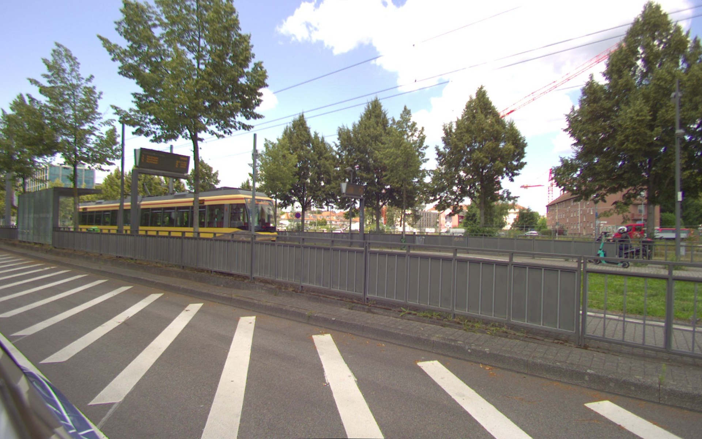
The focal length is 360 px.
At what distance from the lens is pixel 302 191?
4134 cm

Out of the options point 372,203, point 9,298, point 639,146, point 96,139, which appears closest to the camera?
point 9,298

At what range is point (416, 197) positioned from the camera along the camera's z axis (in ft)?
97.4

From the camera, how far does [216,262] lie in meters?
8.20

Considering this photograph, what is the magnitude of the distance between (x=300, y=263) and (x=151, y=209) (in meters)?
22.4

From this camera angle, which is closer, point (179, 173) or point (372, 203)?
point (179, 173)

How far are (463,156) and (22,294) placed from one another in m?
25.4

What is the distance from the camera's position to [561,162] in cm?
2543

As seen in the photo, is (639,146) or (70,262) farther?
(639,146)

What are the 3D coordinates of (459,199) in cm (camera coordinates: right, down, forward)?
(914, -146, 2926)

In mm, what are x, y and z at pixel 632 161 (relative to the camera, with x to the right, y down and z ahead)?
(19719, -3805, 25074)

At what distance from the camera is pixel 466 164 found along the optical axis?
2819 cm

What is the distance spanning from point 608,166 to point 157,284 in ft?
81.2

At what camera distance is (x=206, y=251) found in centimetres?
852

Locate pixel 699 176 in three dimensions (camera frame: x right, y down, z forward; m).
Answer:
(22.33, -2.56, 23.01)

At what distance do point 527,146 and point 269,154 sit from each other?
750 inches

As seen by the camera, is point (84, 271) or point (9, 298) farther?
point (84, 271)

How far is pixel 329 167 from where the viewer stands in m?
34.3

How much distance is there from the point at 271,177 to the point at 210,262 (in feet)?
57.2

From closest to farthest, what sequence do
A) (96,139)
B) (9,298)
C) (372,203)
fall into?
(9,298) → (96,139) → (372,203)

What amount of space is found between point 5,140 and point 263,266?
24747 millimetres

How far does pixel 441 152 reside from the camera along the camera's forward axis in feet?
91.1

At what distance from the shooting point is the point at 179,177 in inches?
493
